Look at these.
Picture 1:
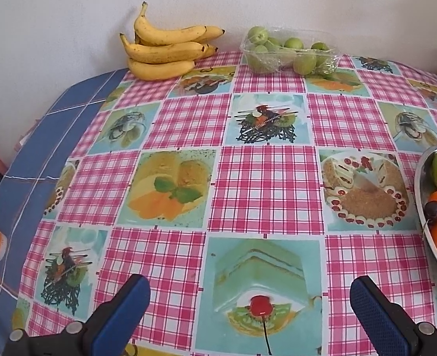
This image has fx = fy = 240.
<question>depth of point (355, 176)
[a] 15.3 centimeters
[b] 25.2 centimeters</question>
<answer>[b] 25.2 centimeters</answer>
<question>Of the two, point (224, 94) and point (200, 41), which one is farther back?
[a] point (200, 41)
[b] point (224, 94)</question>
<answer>[a] point (200, 41)</answer>
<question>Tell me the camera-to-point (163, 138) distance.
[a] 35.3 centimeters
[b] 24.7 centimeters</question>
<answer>[a] 35.3 centimeters</answer>
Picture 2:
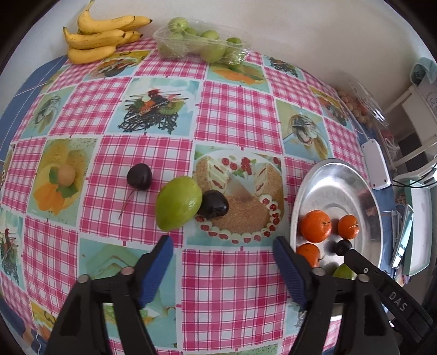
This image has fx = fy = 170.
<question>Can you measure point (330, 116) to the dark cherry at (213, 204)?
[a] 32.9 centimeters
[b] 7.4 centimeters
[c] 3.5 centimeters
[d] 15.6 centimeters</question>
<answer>[a] 32.9 centimeters</answer>
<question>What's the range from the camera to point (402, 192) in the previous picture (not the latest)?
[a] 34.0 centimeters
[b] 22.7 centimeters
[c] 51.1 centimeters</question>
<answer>[b] 22.7 centimeters</answer>
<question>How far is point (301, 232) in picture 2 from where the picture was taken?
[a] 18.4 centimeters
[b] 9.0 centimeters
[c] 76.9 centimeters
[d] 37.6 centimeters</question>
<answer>[a] 18.4 centimeters</answer>
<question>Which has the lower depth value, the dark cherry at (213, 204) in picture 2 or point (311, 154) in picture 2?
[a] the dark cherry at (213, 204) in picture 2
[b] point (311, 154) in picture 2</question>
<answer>[a] the dark cherry at (213, 204) in picture 2</answer>
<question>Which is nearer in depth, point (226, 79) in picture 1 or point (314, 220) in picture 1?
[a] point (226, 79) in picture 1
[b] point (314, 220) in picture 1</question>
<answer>[b] point (314, 220) in picture 1</answer>
